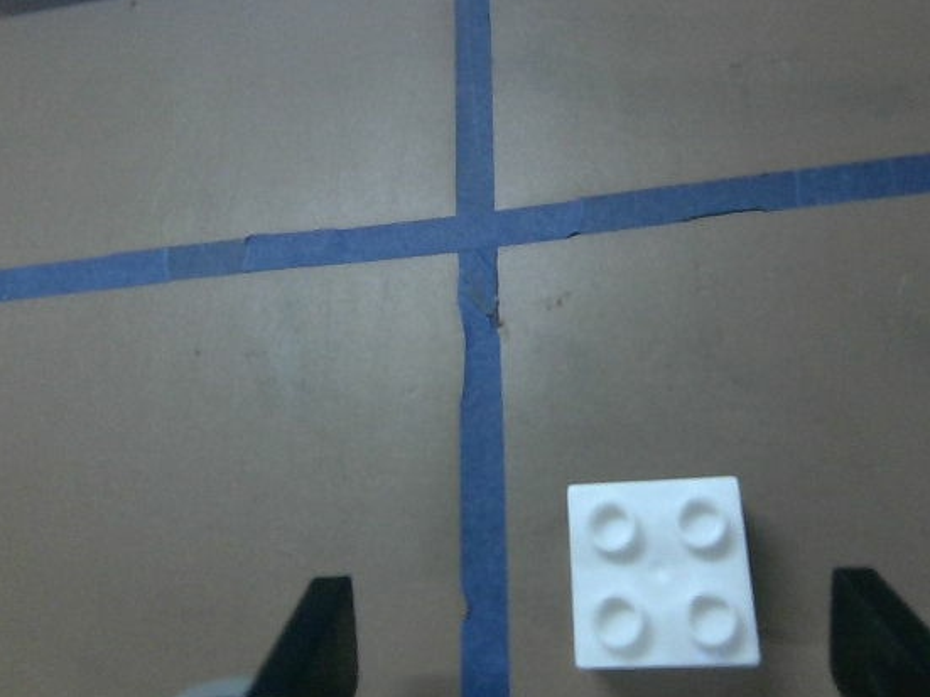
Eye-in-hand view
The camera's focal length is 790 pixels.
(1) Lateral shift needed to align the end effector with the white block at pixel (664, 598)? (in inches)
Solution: right: 0.5 inches
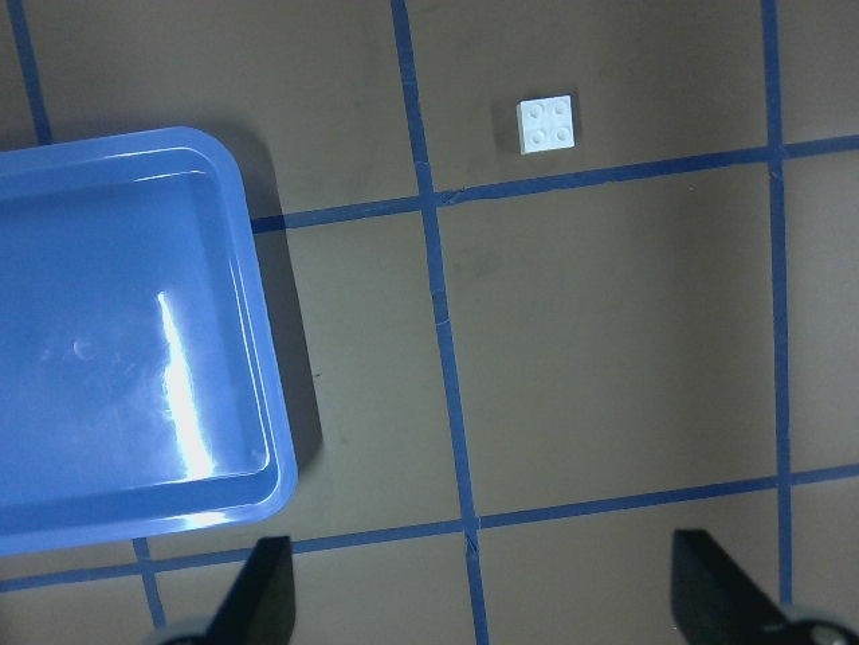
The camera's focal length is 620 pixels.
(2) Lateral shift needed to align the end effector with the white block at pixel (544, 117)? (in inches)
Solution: right: 2.3 inches
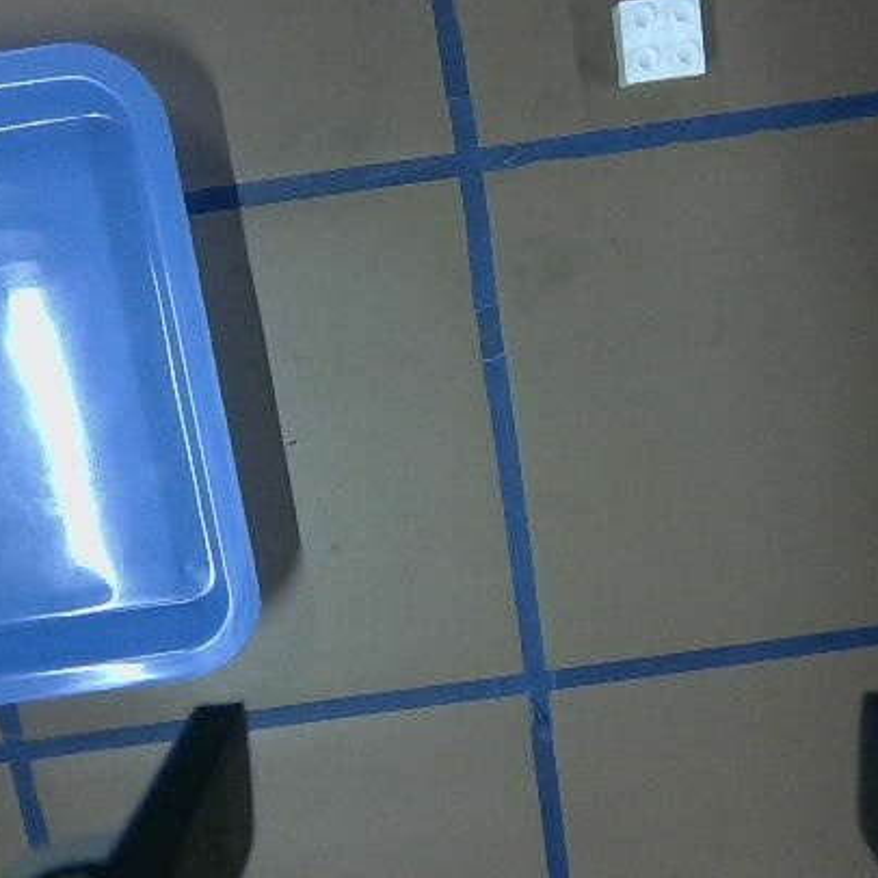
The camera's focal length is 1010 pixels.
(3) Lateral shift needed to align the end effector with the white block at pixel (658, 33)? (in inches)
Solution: right: 2.3 inches
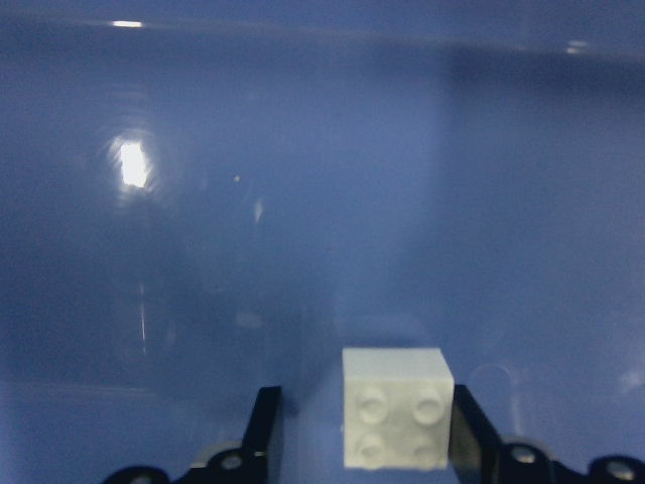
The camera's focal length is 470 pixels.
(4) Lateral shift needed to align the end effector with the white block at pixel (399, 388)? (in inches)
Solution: right: 0.4 inches
